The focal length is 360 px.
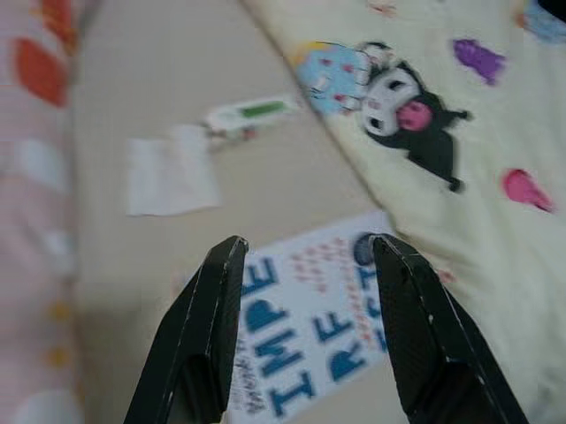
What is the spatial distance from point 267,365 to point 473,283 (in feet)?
0.82

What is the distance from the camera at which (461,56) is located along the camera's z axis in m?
0.63

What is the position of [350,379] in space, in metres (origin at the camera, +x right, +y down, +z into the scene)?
(0.061, 0.162, 0.344)

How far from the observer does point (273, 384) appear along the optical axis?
1.008 feet

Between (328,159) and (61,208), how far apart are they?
0.31 m

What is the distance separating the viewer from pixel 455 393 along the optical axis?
0.07m

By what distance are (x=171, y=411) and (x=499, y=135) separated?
614mm

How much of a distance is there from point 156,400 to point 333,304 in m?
0.30

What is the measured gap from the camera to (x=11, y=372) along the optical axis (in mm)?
206

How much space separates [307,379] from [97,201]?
10.17 inches

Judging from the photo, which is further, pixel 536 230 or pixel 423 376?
pixel 536 230

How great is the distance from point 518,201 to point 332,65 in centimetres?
31.9

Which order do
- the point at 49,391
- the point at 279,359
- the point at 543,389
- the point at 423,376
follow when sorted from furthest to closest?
the point at 543,389, the point at 279,359, the point at 49,391, the point at 423,376

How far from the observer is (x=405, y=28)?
0.62 metres

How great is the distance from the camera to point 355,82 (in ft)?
1.70

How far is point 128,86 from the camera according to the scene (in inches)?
16.60

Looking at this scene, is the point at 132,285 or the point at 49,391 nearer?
the point at 49,391

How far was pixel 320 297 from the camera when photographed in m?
0.34

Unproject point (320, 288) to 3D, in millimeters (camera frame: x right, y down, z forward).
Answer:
(32, 74, 342)

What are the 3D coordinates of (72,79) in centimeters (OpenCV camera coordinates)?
(-23.9, -14.6, 39.8)

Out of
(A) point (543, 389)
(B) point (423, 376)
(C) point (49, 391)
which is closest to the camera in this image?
(B) point (423, 376)

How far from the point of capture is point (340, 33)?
1.785ft

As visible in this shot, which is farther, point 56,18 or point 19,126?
point 56,18
